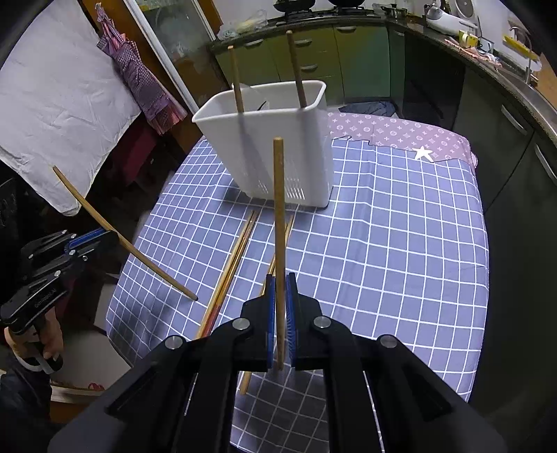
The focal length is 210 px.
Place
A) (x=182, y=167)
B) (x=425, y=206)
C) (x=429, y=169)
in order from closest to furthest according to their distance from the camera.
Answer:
1. (x=425, y=206)
2. (x=429, y=169)
3. (x=182, y=167)

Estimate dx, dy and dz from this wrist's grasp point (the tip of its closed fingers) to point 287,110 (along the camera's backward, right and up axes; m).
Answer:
(-0.032, 0.008, 0.138)

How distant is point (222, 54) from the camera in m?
1.152

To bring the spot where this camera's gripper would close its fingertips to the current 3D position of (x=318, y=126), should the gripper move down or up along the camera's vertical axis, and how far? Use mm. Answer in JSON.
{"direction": "up", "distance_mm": 131}

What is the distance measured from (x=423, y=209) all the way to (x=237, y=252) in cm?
26.8

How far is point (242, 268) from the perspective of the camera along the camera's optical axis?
0.927 ft

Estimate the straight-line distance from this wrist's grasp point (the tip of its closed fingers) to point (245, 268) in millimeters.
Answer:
158

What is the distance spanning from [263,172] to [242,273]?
0.435 feet

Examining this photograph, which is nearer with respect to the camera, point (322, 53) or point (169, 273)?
point (169, 273)

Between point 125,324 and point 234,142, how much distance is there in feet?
1.173

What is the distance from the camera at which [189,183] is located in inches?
16.08

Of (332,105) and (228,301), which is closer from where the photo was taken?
(228,301)

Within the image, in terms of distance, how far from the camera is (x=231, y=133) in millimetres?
209

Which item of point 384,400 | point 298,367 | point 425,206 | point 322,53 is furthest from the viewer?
point 322,53

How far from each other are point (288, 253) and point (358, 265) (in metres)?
0.090

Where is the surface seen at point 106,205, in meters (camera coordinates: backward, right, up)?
(-1.253, -1.302, 0.192)

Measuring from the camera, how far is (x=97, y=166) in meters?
0.735

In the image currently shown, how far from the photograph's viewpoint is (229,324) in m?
0.079

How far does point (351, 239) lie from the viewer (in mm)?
258

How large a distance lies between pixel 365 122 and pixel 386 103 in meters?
1.572

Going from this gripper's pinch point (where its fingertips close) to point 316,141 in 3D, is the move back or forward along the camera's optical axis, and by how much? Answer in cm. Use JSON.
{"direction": "forward", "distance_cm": 6.0}

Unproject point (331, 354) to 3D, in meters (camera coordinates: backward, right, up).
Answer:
(-0.062, 0.019, -0.042)

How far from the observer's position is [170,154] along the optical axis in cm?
149.5

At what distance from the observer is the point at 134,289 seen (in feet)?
1.050

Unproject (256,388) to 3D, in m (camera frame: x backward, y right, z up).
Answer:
(-0.201, -0.024, -0.185)

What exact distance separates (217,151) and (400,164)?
0.275m

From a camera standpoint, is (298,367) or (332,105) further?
(332,105)
